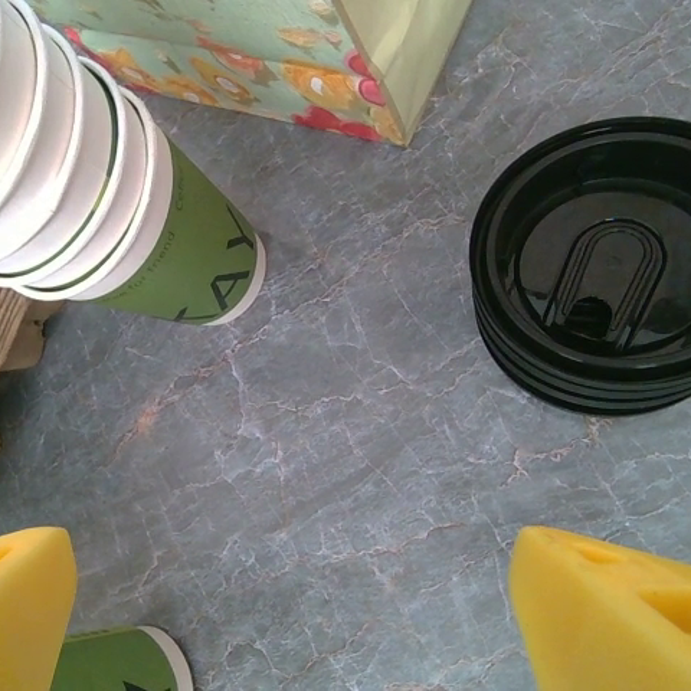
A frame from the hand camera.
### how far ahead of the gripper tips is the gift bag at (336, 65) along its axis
Around 18.5 centimeters to go.

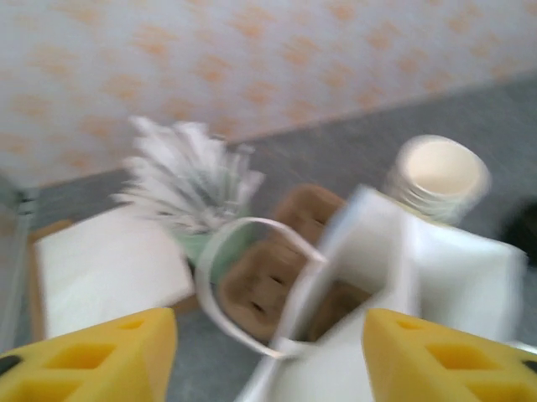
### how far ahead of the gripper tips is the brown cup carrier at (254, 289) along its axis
Around 27.9 centimeters to go.

